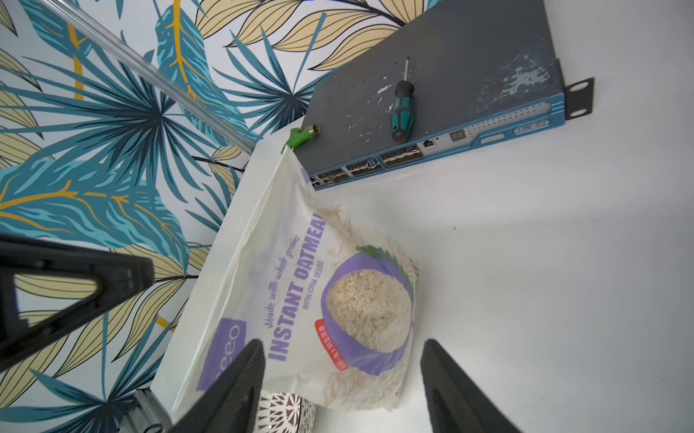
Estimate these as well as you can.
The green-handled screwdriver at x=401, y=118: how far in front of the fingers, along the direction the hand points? 27.0 centimetres
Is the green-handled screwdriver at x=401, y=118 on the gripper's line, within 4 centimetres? no
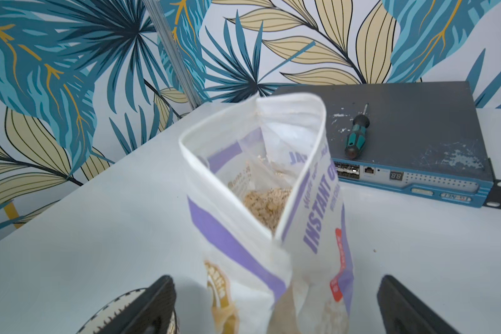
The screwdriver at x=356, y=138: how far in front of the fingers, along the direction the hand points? 23.5 centimetres
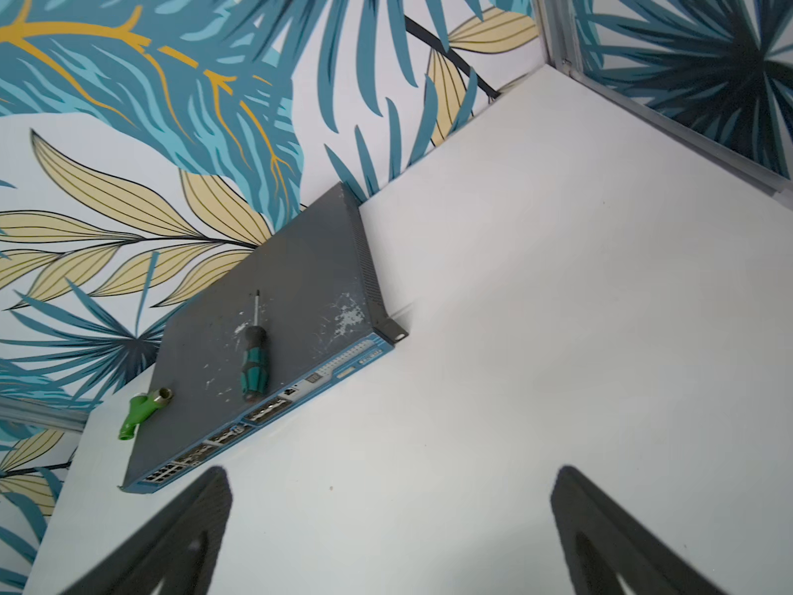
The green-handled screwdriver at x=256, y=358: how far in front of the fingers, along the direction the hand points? 26.3 centimetres
